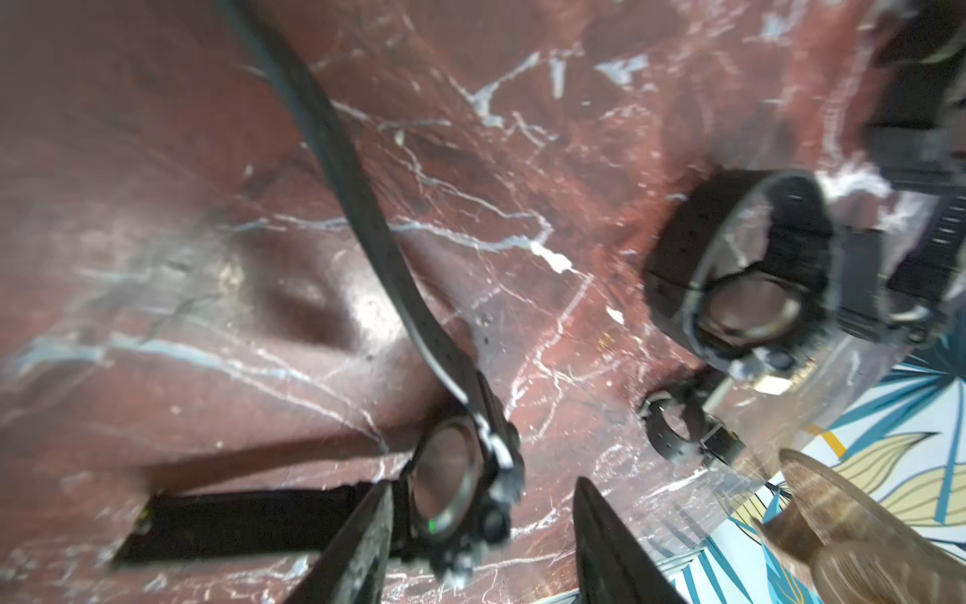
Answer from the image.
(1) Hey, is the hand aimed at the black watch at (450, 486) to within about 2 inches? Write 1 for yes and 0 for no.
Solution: 1
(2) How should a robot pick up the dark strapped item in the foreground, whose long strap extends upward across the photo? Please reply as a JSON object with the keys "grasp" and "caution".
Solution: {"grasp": "Close the gripper gently around the rigid round case rather than the loose strap.", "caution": "Lift slowly, as the flexible straps may swing or catch on nearby items."}
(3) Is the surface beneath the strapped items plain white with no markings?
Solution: No, the surface is reddish-brown with pale veins.
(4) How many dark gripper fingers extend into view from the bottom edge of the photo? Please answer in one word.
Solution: Two
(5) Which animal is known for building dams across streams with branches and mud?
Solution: The beaver
